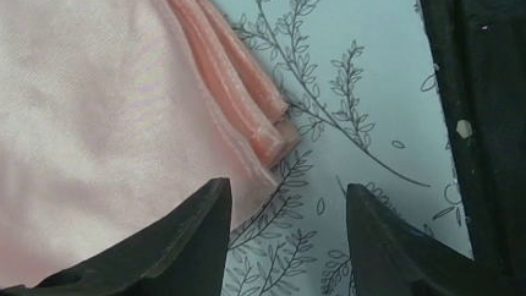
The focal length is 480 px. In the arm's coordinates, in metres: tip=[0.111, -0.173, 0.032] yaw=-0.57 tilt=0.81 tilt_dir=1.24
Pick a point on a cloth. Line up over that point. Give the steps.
Cloth: at (85, 88)
Going straight down, the gripper lands at: (298, 183)
Gap right in the image ≈ -0.080 m
Gap up in the image ≈ 0.032 m
Image right, in the arm's axes = (cos(yaw), sin(yaw)) = (cos(-0.57), sin(-0.57)) = (0.842, -0.540)
Image up, in the arm's axes = (-sin(yaw), cos(yaw)) = (0.540, 0.842)
Move = gap right × image right + gap up × image up = -0.080 × (0.842, -0.540) + 0.032 × (0.540, 0.842) = (-0.050, 0.070) m
New position = tip + move = (0.111, -0.173) + (-0.050, 0.070) = (0.061, -0.103) m
Length of the move = √((-0.050)² + 0.070²) = 0.086 m
Lined up before moving (within 0.02 m)? 0.086 ≥ 0.02, so no
